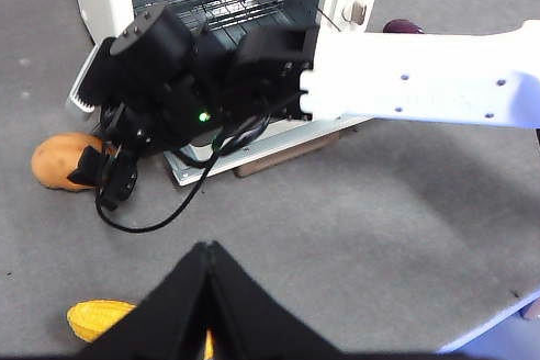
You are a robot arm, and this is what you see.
Prompt: What move do the gripper fingers need, in their own frame, to reach the yellow corn cob at pixel (92, 316)?
Response: 101 millimetres to the left, 214 millimetres down and 258 millimetres forward in the gripper frame.

